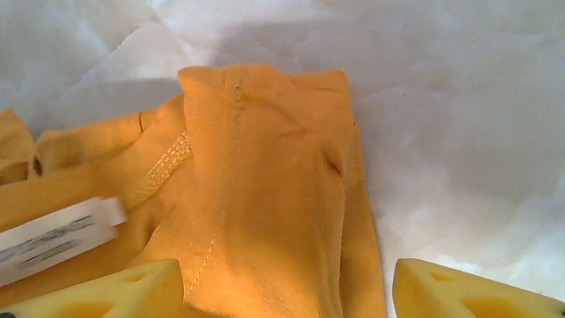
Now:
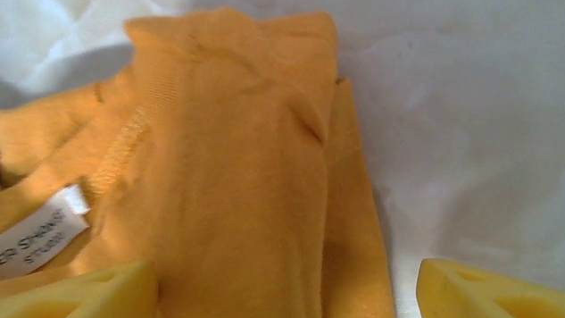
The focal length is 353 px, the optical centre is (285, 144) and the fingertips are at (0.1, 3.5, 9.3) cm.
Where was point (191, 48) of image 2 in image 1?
[236, 97]
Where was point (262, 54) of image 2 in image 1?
[298, 106]
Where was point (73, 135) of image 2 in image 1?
[115, 155]
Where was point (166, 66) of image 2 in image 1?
[213, 109]
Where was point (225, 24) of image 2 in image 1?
[264, 79]
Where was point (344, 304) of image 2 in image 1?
[346, 309]
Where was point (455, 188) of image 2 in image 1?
[436, 214]
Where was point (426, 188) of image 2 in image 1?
[412, 213]
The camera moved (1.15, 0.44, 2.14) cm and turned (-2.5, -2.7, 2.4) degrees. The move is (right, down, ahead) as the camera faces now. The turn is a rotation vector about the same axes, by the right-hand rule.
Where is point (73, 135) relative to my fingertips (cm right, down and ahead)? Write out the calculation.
Same point in image 1: (115, 155)
Lens distortion: small
With the camera's turn undone = (115, 155) rotated by (2.5, 2.7, -2.4) degrees = (135, 146)
Parallax in x = 135 - 73 = 62 px
Pixels from centre = 135 - 285 = -150 px
Depth = (focal length * move right - pixels from centre * move ahead) / parallax = (353 * 1.15 - (-150) * 2.14) / 62 = (405.95 - (-321)) / 62 = 726.95 / 62 = 11.7 cm
Right of the camera = (x - centre x) * depth / focal length = (73 - 285) * 11.7 / 353 = -7.0 cm
Down from the camera = (y - centre y) * depth / focal length = (135 - 144) * 11.7 / 353 = -0.3 cm
Offset = (right, down, depth) - fingertips = (-7.0, -0.3, 11.7) - (0.1, 3.5, 9.3) = (-7.1, -3.8, 2.4) cm
Between the fingers? no
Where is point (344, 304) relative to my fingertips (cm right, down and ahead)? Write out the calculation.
Same point in image 1: (346, 309)
Lens distortion: small
With the camera's turn undone = (346, 309) rotated by (2.5, 2.7, -2.4) degrees = (368, 289)
Parallax in x = 368 - 344 = 24 px
Pixels from centre = 368 - 285 = 83 px
Depth = (focal length * move right - pixels from centre * move ahead) / parallax = (353 * 1.15 - 83 * 2.14) / 24 = (405.95 - 177.62) / 24 = 228.33 / 24 = 9.5 cm
Right of the camera = (x - centre x) * depth / focal length = (344 - 285) * 9.5 / 353 = 1.6 cm
Down from the camera = (y - centre y) * depth / focal length = (304 - 144) * 9.5 / 353 = 4.3 cm
Offset = (right, down, depth) - fingertips = (1.6, 4.3, 9.5) - (0.1, 3.5, 9.3) = (1.5, 0.8, 0.2) cm
Between the fingers? yes
